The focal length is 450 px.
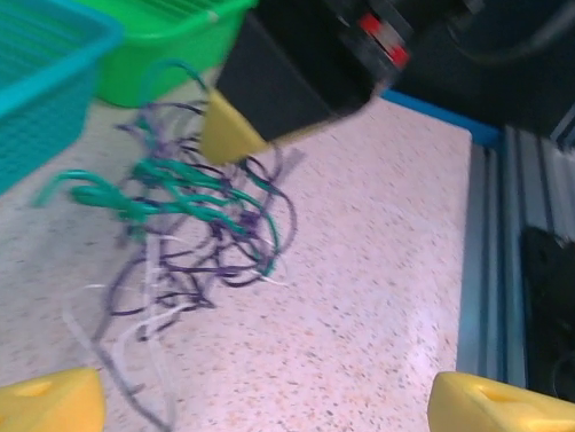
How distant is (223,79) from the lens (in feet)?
0.64

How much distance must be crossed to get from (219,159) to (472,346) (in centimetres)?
26.3

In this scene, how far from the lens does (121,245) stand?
1.110 feet

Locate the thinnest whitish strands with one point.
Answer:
(140, 317)

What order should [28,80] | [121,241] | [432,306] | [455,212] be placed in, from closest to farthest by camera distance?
[28,80] < [121,241] < [432,306] < [455,212]

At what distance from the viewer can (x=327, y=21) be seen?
0.549ft

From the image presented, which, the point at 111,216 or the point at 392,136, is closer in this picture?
the point at 111,216

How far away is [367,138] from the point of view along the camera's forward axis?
0.53m

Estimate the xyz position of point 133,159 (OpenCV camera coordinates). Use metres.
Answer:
(-0.144, -0.052, 0.410)

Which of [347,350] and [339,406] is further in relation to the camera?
[347,350]

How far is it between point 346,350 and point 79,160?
11.11 inches

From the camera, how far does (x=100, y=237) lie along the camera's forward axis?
1.112 ft

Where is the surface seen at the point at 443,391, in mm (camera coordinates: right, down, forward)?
(31, 35, 88)

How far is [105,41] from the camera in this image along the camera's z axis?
338mm

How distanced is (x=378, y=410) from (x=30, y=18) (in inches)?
16.68

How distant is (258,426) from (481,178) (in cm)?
41.6

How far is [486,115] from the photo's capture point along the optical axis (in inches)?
24.85

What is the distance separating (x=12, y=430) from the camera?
6.3cm
